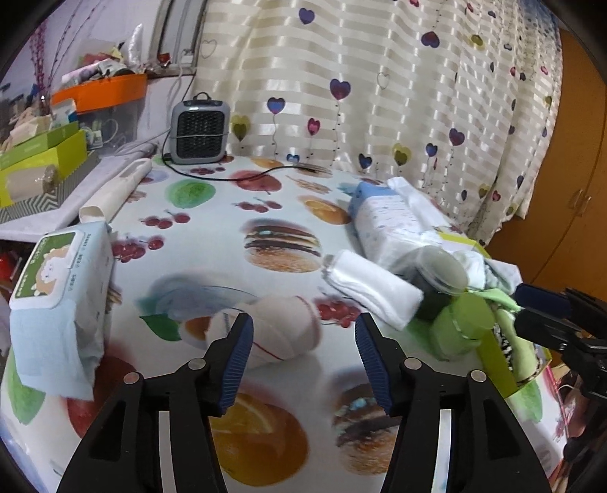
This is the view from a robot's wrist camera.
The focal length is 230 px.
Q1. If the image were rotated 90 degrees clockwise, would the tissue pack seen at 390,230 be above or below the small grey heater seen at 199,122?
A1. Below.

Q2. If a tape measure were stretched from the small grey heater seen at 199,122 to the tissue pack seen at 390,230, which way would it unroll in the image, right or left?
A2. Right.

Q3. Which wording, farther from or closer to, turns 'the small grey heater seen at 199,122 is ___ the lens than the tissue pack seen at 390,230' into a correct statement?
A3. Farther from.

Q4. Suppose the small grey heater seen at 199,122 were placed in the tissue pack seen at 390,230's spot. Would it appear smaller in the camera image than it does now?
A4. No.

